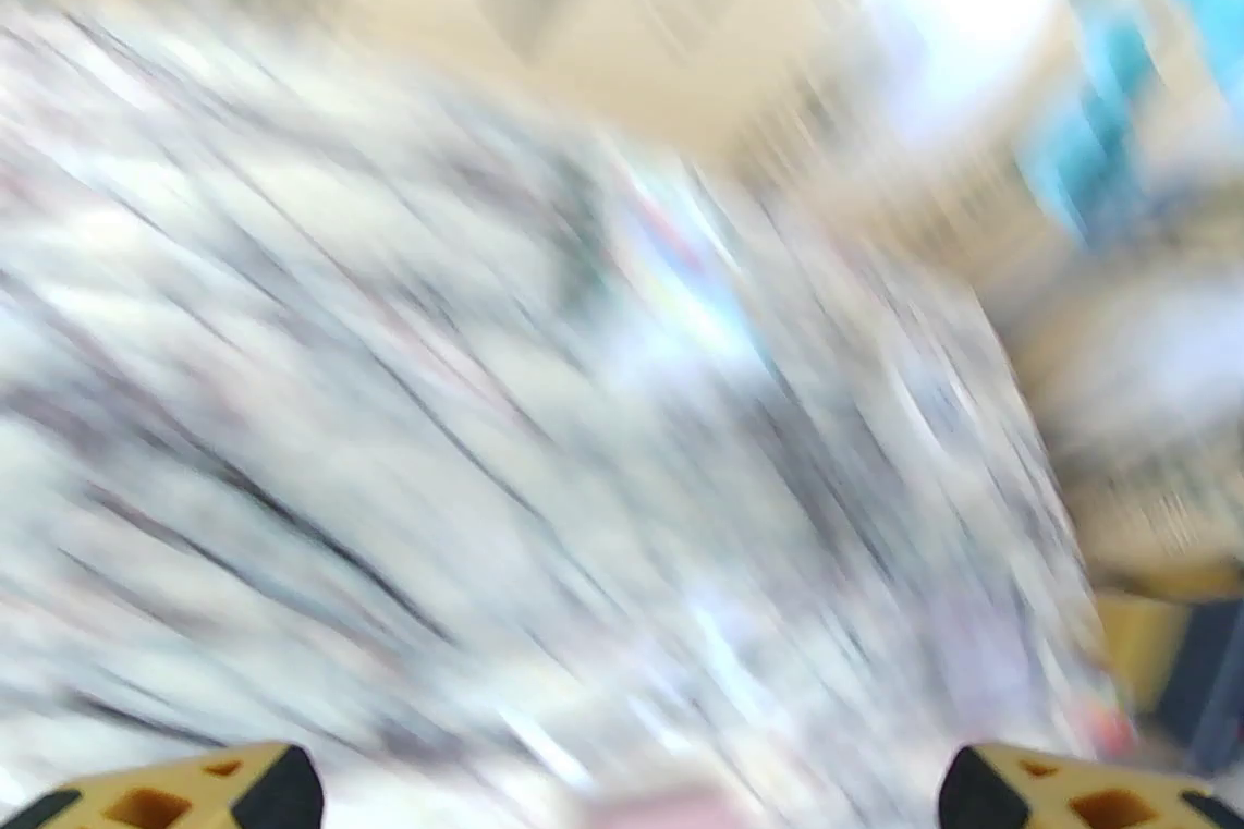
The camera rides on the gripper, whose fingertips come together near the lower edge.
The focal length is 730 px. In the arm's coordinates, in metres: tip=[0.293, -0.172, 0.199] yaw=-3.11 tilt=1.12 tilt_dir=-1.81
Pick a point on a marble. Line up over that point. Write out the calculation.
Marble: at (379, 460)
Spot straight below the gripper: (344, 808)
Offset right in the image ≈ -0.002 m
Offset up in the image ≈ 0.153 m
Image right, in the arm's axes = (cos(yaw), sin(yaw)) = (cos(-3.11), sin(-3.11)) = (-1.000, -0.032)
Image up, in the arm's axes = (-sin(yaw), cos(yaw)) = (0.032, -1.000)
Move = offset right · image right + offset up · image up = -0.002 · (-1.000, -0.032) + 0.153 · (0.032, -1.000) = (0.007, -0.153) m
Target = tip + move = (0.293, -0.172) + (0.007, -0.153) = (0.300, -0.325) m
Distance to move = √(0.007² + (-0.153)²) = 0.153 m
Lined up to begin with (within 0.02 m)? 0.153 ≥ 0.02, so no
